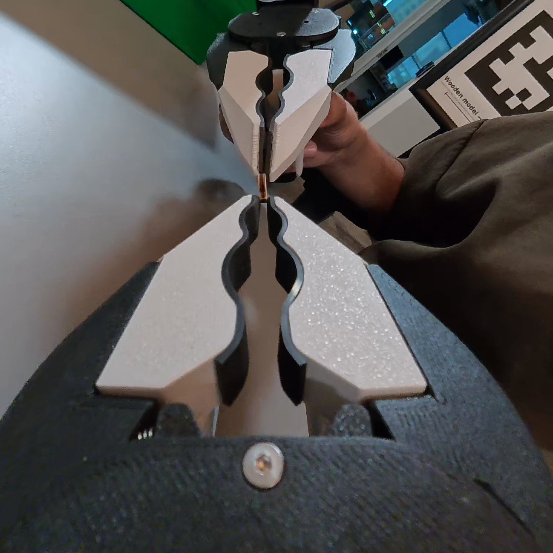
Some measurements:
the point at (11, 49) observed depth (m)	0.172
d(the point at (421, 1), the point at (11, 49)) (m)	5.778
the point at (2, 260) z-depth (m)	0.132
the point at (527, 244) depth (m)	0.256
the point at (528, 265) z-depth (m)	0.247
